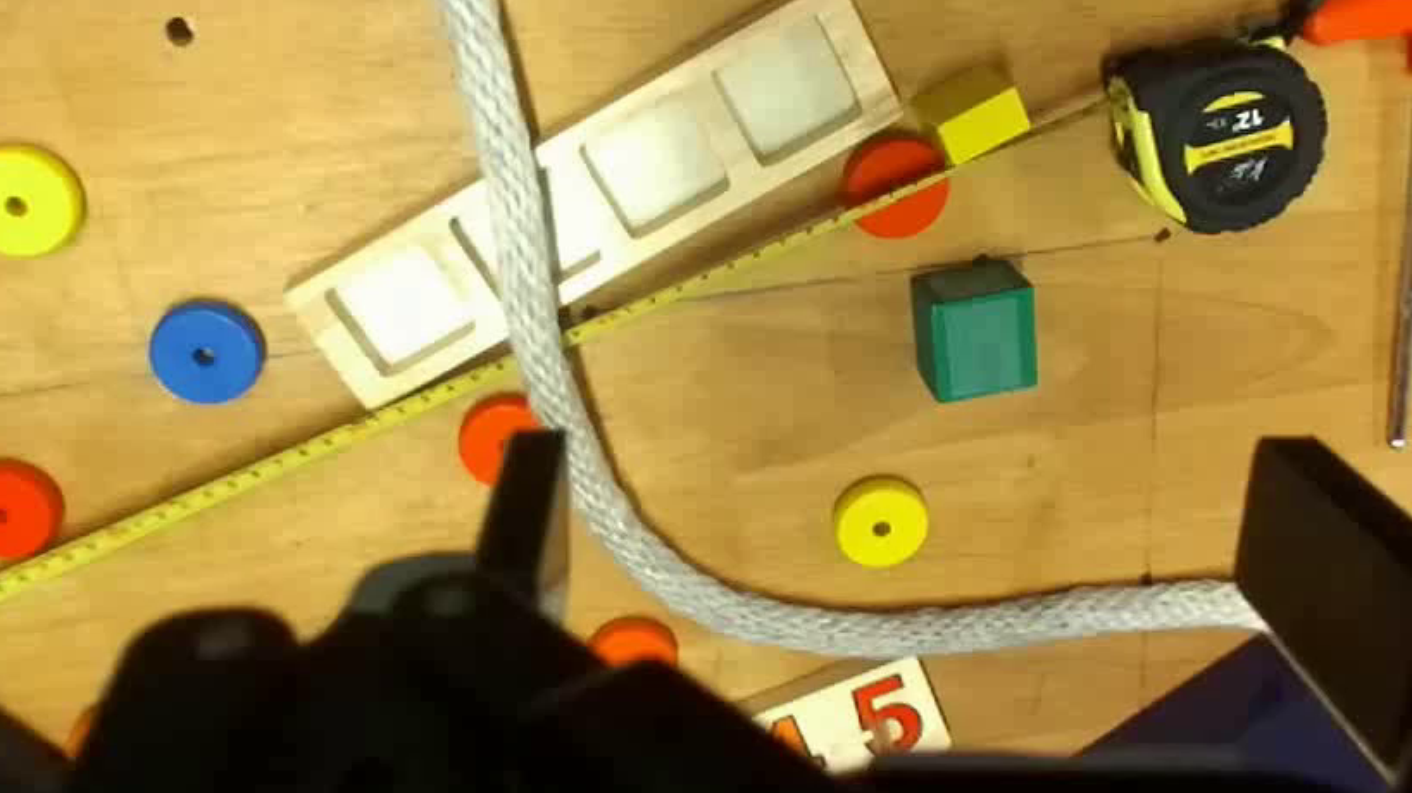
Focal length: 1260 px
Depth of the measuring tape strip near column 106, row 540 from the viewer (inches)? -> Close to 18.4in.
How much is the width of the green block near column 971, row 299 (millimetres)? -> My estimate is 41mm.
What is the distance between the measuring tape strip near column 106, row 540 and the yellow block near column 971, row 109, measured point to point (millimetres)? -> Looks like 345mm.
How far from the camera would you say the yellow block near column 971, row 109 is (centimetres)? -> I'd estimate 40.4cm.
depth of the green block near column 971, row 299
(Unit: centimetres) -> Close to 43.4cm.
